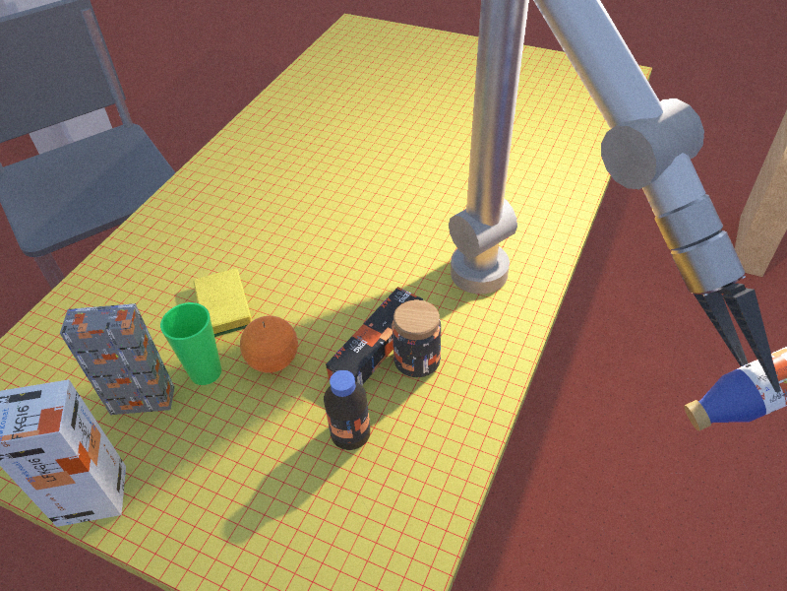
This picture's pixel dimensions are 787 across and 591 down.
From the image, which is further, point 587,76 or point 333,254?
point 333,254

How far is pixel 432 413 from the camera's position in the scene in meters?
0.934

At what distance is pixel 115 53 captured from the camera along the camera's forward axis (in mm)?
3352

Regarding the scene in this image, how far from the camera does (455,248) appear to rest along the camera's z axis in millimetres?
1150

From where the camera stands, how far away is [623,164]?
0.714 m

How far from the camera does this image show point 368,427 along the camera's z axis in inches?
35.26

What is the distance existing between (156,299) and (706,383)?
4.992 ft

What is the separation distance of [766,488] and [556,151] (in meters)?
1.048

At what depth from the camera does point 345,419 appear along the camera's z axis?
846mm

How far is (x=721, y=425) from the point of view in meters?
1.834

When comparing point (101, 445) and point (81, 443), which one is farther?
point (101, 445)

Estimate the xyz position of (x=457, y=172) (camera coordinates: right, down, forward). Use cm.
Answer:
(12.1, -22.9, 128.8)

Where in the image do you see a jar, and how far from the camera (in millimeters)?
[416,338], 908 millimeters

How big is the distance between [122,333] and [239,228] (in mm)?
415

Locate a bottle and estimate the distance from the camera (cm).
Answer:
(346, 411), 83.9 cm

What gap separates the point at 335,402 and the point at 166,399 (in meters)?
0.261

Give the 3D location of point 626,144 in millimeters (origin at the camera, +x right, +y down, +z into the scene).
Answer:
(236, -153, 698)

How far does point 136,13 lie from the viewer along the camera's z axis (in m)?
3.643

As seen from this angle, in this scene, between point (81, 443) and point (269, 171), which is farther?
point (269, 171)
